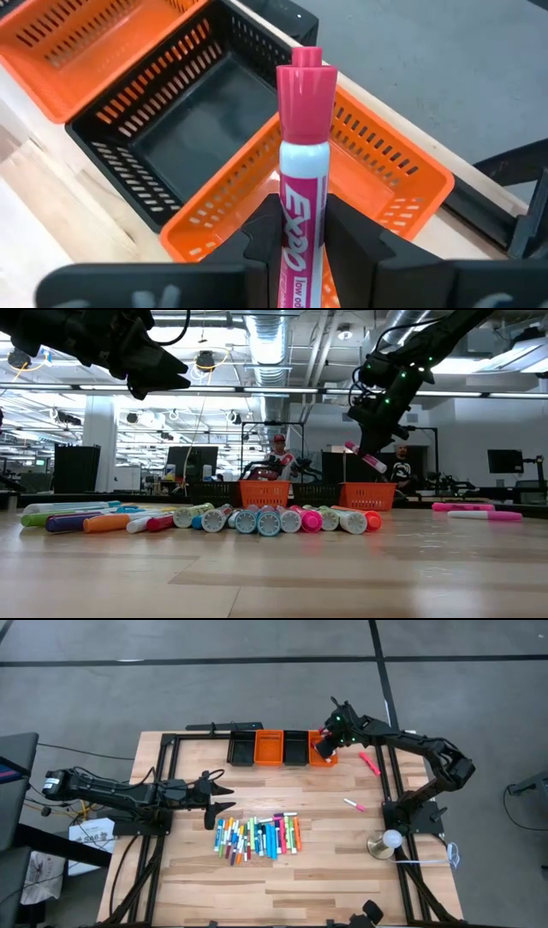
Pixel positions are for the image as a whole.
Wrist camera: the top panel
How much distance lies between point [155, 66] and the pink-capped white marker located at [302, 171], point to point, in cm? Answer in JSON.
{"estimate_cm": 18.4}
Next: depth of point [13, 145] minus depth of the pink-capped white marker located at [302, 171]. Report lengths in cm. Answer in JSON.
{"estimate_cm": 17.0}
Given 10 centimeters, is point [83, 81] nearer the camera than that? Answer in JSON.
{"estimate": false}
